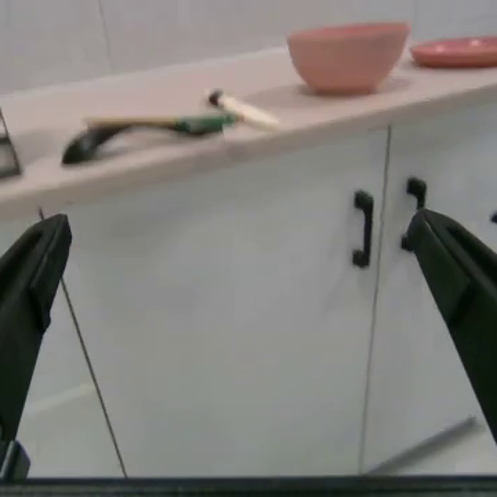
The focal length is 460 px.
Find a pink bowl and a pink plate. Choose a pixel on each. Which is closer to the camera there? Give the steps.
Pink bowl: at (345, 55), depth: about 52.5 cm
Pink plate: at (483, 50), depth: about 65.4 cm
Depths: 52.5 < 65.4
Closer to the camera: pink bowl
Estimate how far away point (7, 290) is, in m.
0.099
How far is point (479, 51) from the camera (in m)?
0.648
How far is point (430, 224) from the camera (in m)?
0.118
